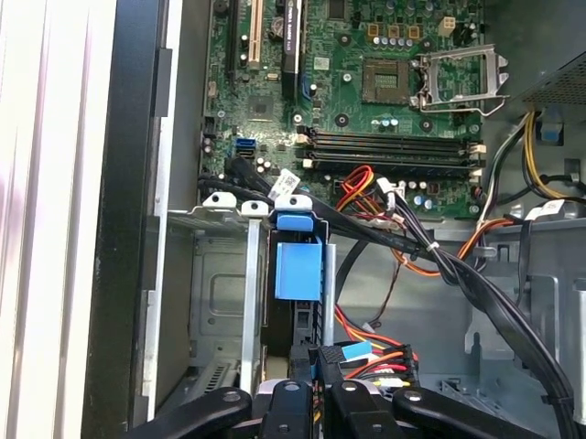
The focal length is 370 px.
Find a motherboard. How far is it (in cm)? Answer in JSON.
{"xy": [316, 81], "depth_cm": 32.0}
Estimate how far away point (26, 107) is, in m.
0.33
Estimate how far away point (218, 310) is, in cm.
31.5
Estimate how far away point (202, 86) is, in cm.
31.2
